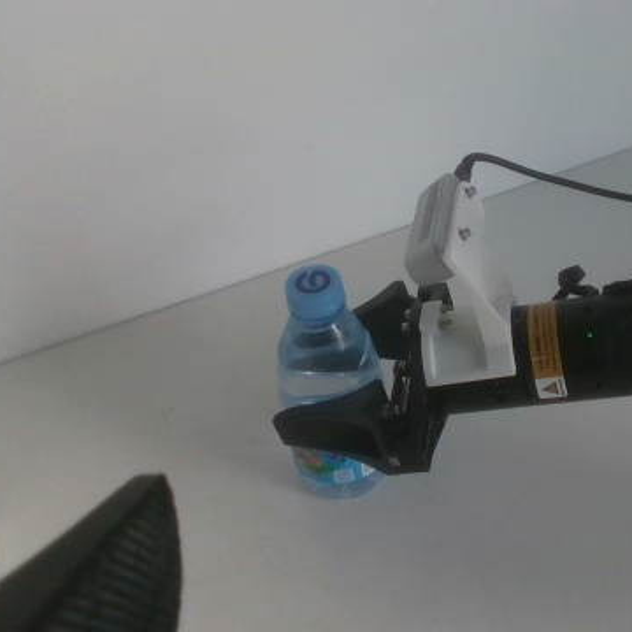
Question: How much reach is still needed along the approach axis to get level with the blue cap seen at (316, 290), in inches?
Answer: 12.1 in

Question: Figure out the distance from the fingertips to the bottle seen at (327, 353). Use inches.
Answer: 12.8 in

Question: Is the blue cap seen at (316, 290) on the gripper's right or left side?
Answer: left

